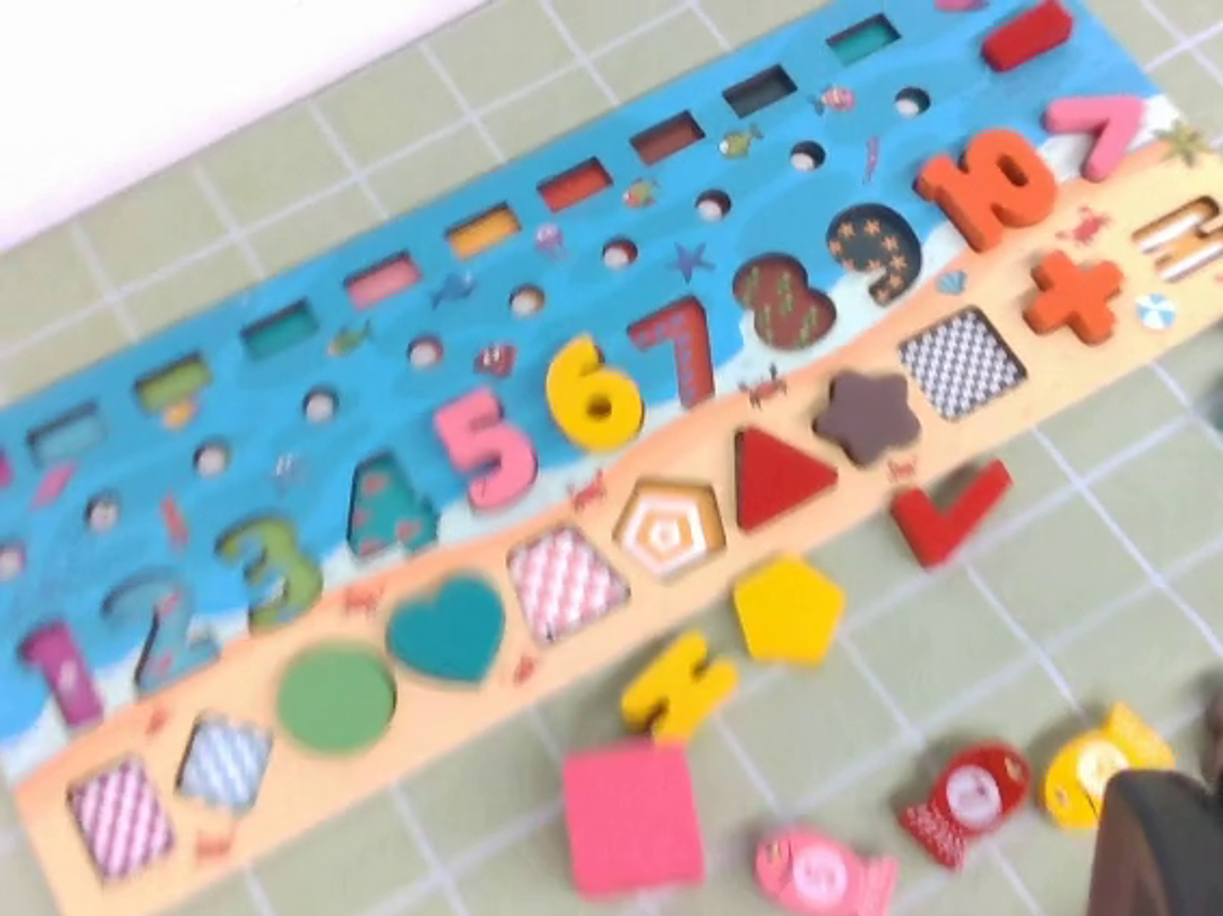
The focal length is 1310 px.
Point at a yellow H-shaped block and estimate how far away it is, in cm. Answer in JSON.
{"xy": [683, 685], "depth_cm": 40.0}
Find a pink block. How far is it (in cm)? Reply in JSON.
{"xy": [632, 800], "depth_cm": 37.0}
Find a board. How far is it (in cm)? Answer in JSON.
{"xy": [329, 528], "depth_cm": 43.7}
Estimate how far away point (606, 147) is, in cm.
49.1
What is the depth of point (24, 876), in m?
0.401
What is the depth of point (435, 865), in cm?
39.8
